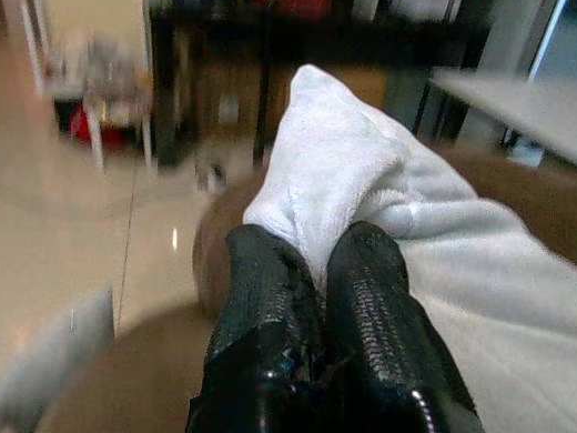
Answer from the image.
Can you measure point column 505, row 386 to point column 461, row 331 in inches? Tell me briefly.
About 0.6 inches.
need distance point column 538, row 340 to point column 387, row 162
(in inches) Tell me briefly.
About 2.2 inches, straight-line.
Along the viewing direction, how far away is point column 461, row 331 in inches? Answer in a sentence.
It's 4.4 inches away.
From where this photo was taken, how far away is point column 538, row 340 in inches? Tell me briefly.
About 4.3 inches.
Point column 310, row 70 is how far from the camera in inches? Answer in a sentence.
That's 7.2 inches.
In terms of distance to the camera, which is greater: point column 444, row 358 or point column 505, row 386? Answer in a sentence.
That's point column 505, row 386.
